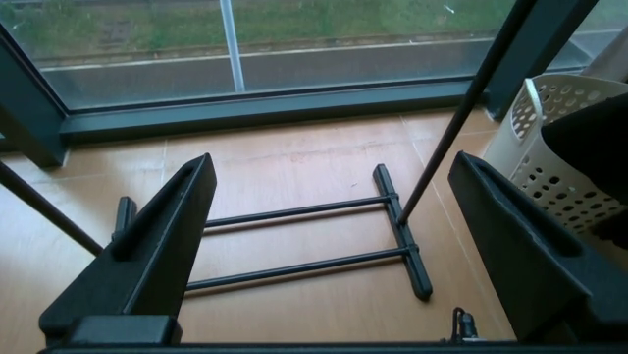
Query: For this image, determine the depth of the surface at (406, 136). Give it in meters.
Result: Approximately 1.123 meters.
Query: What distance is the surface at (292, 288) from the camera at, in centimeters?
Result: Approximately 81.3 centimeters.
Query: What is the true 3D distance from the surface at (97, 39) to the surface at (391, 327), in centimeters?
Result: Approximately 107.9 centimeters.
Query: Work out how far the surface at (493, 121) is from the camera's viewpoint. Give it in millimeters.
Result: Approximately 1186 millimeters.
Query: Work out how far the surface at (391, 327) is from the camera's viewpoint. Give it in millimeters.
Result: Approximately 762 millimeters.
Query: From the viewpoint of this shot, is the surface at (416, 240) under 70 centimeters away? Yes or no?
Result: No.
